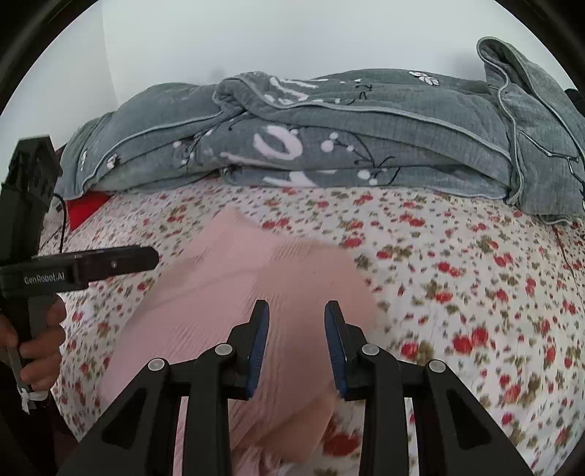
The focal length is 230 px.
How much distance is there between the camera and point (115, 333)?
213 millimetres

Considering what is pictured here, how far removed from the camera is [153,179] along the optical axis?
517mm

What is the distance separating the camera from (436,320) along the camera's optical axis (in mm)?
177

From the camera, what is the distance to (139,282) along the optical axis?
284 millimetres

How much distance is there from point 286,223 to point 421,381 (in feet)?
0.976

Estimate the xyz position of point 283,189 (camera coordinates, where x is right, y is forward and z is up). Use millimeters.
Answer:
(-24, 419, 115)

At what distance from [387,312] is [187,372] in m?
0.181

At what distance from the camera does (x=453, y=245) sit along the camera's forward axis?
248 millimetres

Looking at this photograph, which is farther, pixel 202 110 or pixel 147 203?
pixel 147 203

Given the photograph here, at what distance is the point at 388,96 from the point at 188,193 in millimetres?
492

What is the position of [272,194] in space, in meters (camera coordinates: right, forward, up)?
(-0.044, 0.412, 0.102)

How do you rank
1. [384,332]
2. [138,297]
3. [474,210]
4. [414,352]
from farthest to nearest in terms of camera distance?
[474,210] > [138,297] > [384,332] > [414,352]

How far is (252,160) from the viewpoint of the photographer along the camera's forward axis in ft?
1.339

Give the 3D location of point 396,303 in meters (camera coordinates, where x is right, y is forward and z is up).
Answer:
(0.099, 0.203, -0.053)

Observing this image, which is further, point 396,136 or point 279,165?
point 279,165

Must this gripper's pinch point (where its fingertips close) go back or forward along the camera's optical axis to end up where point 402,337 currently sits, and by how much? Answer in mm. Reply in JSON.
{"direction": "forward", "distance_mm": 44}

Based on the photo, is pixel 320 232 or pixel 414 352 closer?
pixel 414 352

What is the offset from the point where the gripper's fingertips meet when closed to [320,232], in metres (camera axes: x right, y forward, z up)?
(0.033, 0.182, 0.060)

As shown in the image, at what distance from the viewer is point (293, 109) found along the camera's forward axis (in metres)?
0.372

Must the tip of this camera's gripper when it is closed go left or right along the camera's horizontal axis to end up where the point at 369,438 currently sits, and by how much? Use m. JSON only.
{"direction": "right", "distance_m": 0.018}

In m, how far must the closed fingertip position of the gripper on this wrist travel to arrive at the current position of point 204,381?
0.077

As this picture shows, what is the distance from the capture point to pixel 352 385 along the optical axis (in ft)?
0.212

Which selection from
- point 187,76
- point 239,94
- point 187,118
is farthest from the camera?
point 187,76

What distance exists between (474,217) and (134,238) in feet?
2.082

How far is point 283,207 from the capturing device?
14.79 inches

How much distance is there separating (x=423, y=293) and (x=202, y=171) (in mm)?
517

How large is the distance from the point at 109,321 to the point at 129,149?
45.7cm
